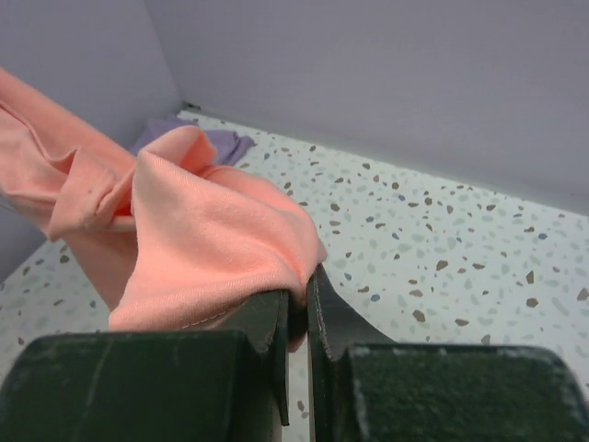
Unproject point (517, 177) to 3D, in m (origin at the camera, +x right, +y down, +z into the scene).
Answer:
(0.408, -0.093, 0.678)

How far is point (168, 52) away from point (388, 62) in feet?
1.758

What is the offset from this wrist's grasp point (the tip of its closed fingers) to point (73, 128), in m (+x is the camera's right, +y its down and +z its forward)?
(-0.174, -0.093, 0.126)

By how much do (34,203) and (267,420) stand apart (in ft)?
0.820

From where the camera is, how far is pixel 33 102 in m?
0.272

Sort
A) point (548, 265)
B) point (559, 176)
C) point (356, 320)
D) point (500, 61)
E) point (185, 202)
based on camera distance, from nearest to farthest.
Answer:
point (356, 320) < point (185, 202) < point (500, 61) < point (548, 265) < point (559, 176)

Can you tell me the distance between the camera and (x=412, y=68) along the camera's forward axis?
0.614 meters

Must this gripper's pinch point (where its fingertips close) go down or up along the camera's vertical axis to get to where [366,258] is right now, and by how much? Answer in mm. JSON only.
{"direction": "down", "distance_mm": 36}

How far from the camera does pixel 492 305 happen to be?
1.812 feet

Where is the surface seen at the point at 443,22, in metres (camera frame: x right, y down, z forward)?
(0.213, -0.307, 0.539)

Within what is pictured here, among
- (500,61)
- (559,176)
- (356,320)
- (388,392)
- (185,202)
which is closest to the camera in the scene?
(388,392)

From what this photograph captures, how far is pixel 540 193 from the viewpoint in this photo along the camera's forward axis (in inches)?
26.32

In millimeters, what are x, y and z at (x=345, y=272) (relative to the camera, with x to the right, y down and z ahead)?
(73, 76, 609)

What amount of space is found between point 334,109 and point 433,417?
77.6 cm

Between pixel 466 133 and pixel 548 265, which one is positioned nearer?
pixel 548 265

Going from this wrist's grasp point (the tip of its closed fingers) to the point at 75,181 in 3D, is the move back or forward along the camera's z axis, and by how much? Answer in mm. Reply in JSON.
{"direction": "forward", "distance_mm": 70}

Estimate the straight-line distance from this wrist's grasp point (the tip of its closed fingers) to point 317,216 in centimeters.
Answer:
53.7

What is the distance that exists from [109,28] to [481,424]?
2.984ft

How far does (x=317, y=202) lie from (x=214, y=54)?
408 mm

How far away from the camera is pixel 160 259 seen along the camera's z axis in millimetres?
130

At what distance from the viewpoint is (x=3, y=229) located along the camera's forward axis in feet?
2.167

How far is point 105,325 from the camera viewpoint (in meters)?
0.586

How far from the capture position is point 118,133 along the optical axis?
0.827 metres

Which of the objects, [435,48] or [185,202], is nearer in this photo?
[185,202]

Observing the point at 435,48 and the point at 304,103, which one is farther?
the point at 304,103

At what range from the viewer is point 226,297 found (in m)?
0.109

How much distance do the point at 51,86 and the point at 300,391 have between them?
693mm
